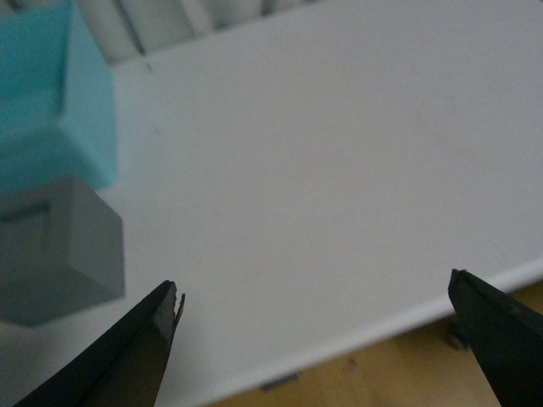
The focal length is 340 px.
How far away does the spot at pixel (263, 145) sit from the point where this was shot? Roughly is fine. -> about 0.38 meters
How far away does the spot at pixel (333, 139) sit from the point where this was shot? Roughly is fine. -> about 0.37 meters
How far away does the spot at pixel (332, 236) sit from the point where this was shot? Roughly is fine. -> about 0.31 meters
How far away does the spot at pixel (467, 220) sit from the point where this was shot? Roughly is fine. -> about 0.30 meters
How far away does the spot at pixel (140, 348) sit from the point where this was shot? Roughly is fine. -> about 0.08 meters
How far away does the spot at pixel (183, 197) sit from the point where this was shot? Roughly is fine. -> about 0.36 meters
